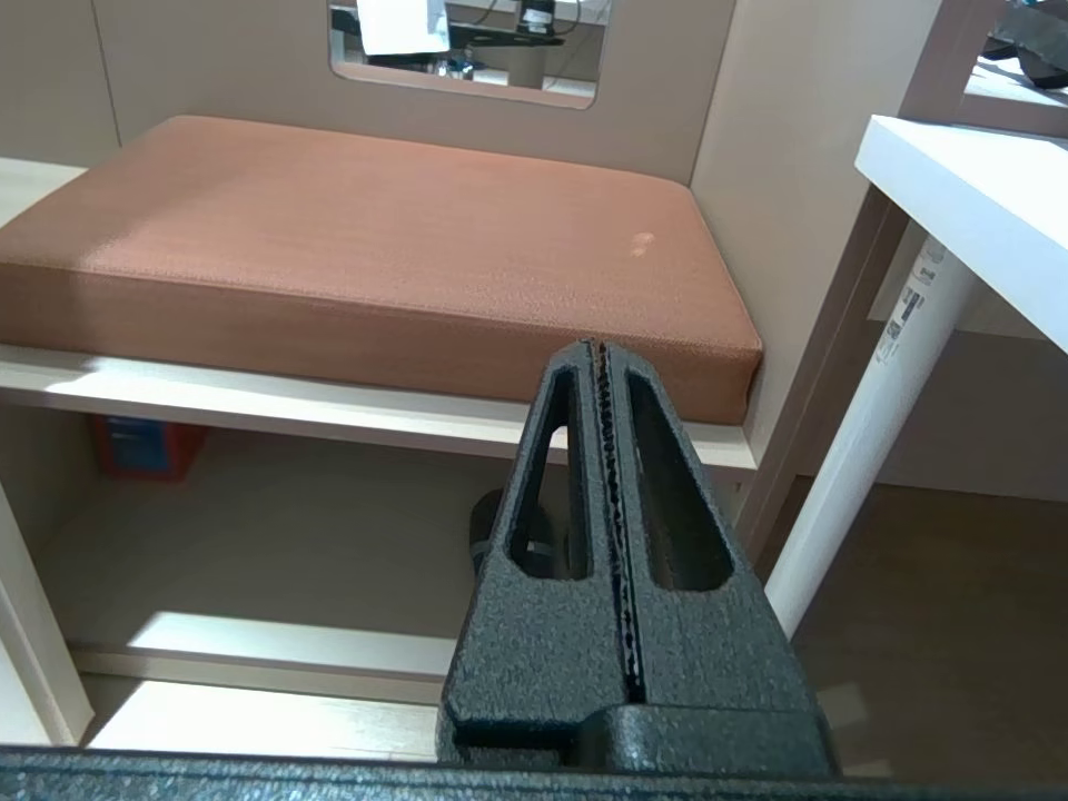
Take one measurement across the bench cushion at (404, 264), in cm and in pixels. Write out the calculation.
Physical size ≈ 67.8 cm
Opposite edges: (12, 219), (744, 303)
Size in pixels = √((744 − 12)² + (303 − 219)²) = 737 px
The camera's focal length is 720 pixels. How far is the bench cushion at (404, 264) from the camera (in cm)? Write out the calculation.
Distance = focal length × physical size ÷ size in pixels = 720 × 67.8 ÷ 737 = 66.2 cm
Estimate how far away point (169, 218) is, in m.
0.671
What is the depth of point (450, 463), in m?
1.089
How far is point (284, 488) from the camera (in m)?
1.016
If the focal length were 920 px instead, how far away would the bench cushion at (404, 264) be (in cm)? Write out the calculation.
Distance = focal length × physical size ÷ size in pixels = 920 × 67.8 ÷ 737 = 84.6 cm
